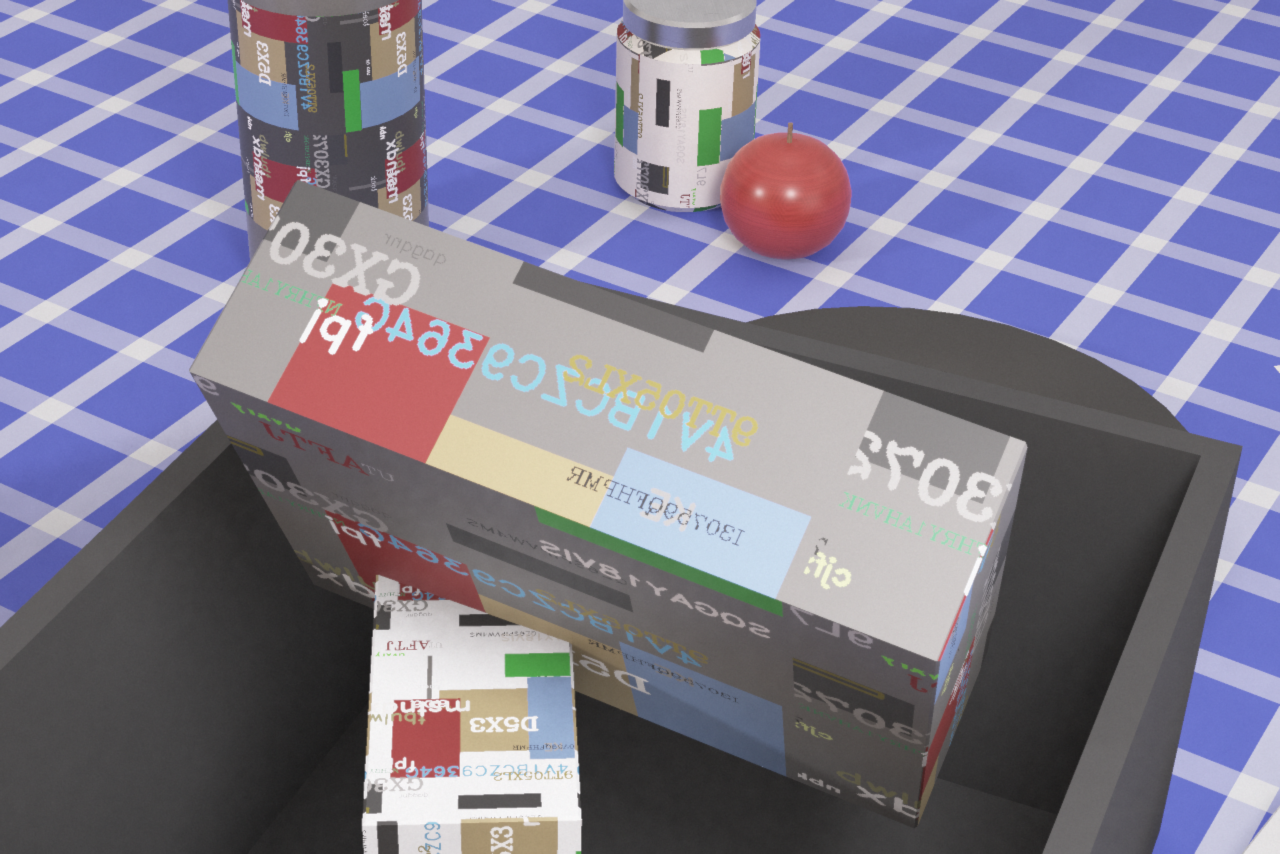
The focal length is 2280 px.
Looking through the camera, the box at (622, 492) is about 562 mm away.
Judging by eye, point (393, 634) is 660 mm from the camera.
The jar at (683, 98) sits 1136 mm from the camera.
In this image, the depth of point (188, 470) is roughly 699 mm.
Depth-wise, of point (733, 164) and point (589, 642), the nearer is point (589, 642).
A string stretched from the box at (622, 492) to point (733, 164) would measure 583 mm.
The range from the camera to point (571, 425) is 570 mm.
The distance of point (76, 415) from the jar at (683, 98) is about 337 mm.
